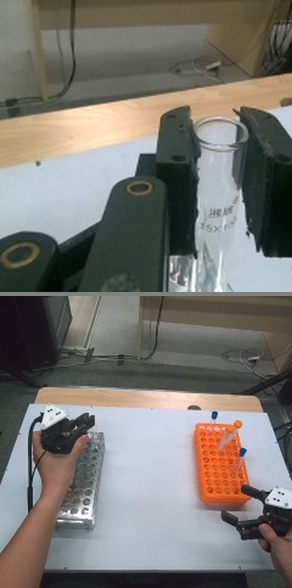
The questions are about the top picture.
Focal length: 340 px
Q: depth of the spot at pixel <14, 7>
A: about 2.48 meters
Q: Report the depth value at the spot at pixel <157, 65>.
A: about 1.95 meters
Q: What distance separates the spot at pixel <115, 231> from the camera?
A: about 0.06 meters
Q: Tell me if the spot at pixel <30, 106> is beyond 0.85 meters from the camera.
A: yes
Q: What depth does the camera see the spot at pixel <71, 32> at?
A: about 1.43 meters
